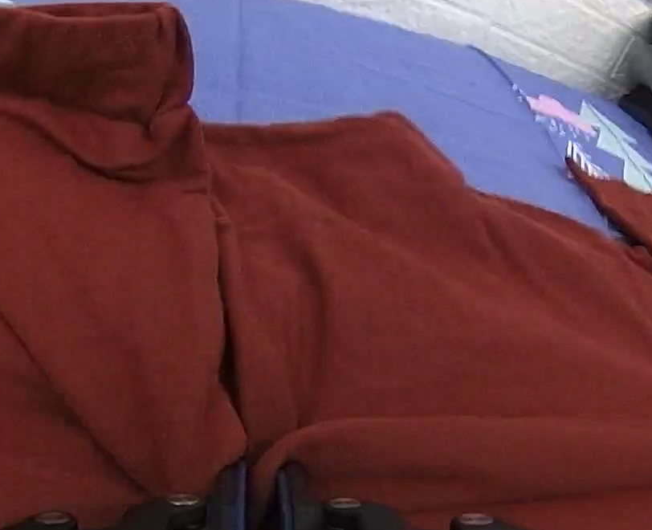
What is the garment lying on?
A blue sheet with printed designs
How far into the scene is the blue patterned bedsheet @ column 325, row 34, counting from the camera? Round it.
Along the camera's viewing axis, the blue patterned bedsheet @ column 325, row 34 is 46 centimeters out.
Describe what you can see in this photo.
A reddish-brown garment is spread out with folds and creases on a blue printed sheet. Dark gripper parts reach in from the bottom edge and are at the fabric. A white wall made of blocks or bricks is visible at the top right.
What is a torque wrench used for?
It is used to tighten a bolt or nut to a set amount of turning force.
